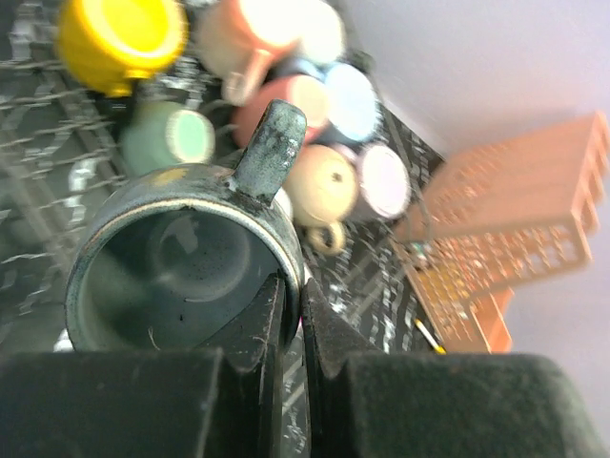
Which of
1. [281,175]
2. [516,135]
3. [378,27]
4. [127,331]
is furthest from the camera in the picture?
[516,135]

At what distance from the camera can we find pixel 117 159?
0.367 metres

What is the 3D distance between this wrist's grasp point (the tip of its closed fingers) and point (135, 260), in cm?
6.8

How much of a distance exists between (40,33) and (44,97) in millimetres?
61

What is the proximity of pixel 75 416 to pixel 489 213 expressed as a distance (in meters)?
0.596

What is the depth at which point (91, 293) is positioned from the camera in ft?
0.441

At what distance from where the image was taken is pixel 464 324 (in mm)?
664

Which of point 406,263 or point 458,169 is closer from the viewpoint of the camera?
point 406,263

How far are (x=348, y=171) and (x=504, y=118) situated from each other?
1.449 feet

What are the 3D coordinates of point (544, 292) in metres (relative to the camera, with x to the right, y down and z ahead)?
(0.578, 0.142, 0.865)

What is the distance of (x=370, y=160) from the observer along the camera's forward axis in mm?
488

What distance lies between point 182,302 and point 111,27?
0.240 metres

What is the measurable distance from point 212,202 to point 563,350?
3.087 feet

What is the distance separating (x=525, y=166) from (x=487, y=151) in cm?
14.1

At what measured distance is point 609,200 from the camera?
2.779 ft

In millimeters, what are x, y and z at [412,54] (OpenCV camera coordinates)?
(188, -290, 609)

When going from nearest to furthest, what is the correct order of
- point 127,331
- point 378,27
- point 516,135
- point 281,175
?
point 281,175 < point 127,331 < point 378,27 < point 516,135

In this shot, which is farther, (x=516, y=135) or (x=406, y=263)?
(x=516, y=135)

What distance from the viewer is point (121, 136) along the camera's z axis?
366 mm

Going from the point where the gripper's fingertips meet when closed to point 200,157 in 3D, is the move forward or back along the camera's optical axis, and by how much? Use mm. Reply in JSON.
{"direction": "forward", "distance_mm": 203}

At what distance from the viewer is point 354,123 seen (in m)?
0.472

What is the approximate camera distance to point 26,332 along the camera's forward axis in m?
0.309

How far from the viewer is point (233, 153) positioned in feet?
1.515

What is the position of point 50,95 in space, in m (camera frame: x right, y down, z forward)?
(-0.226, -0.124, 0.336)

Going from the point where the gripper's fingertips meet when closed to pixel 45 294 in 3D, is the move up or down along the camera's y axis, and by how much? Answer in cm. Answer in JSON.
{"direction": "down", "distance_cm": 3.6}

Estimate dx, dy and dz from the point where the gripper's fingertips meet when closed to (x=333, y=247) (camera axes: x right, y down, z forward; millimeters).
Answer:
(46, 1, 321)

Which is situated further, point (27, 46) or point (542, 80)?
point (542, 80)
